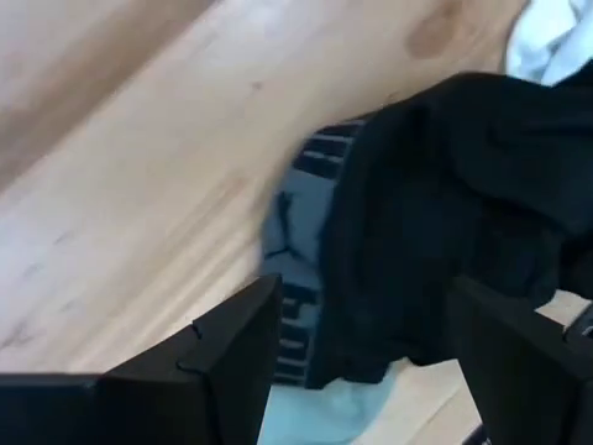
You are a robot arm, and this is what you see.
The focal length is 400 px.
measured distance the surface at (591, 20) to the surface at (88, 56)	22.2 cm.
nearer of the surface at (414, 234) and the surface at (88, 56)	The surface at (88, 56).
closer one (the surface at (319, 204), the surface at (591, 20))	The surface at (319, 204).
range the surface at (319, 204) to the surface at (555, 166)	10.9 cm.
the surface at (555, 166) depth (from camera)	17.0 cm.
